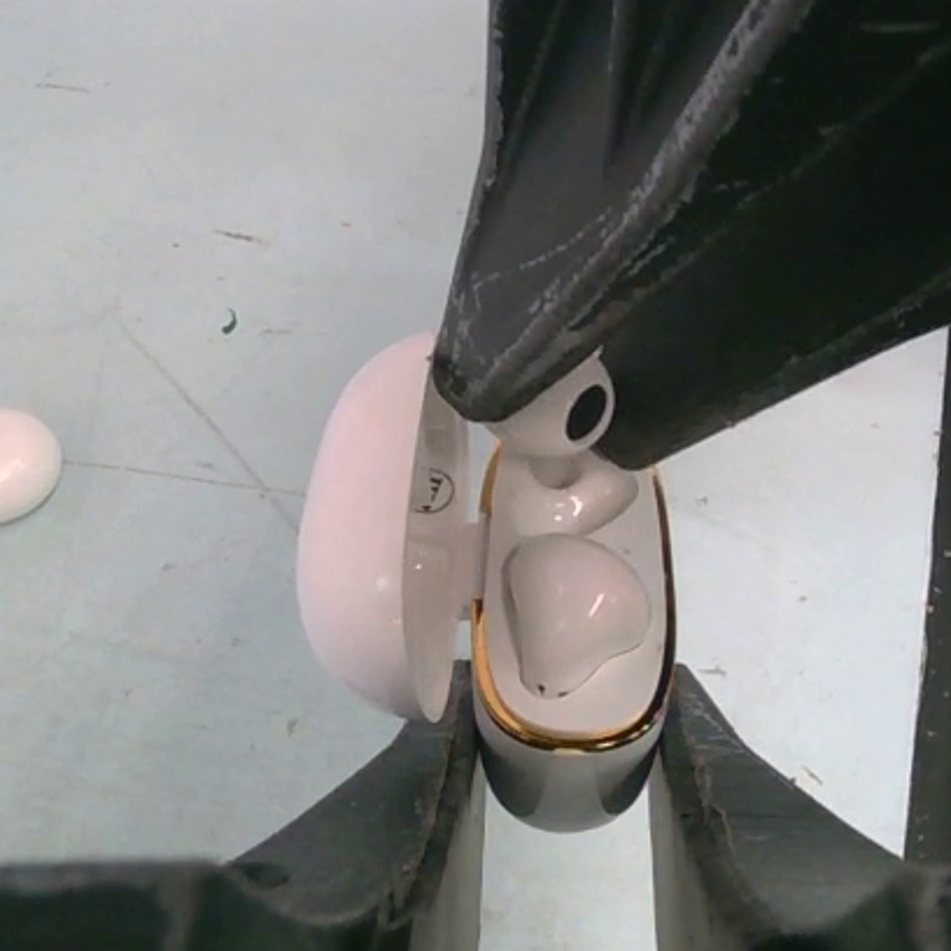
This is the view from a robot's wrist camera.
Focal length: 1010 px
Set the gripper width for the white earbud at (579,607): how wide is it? 1.5 centimetres
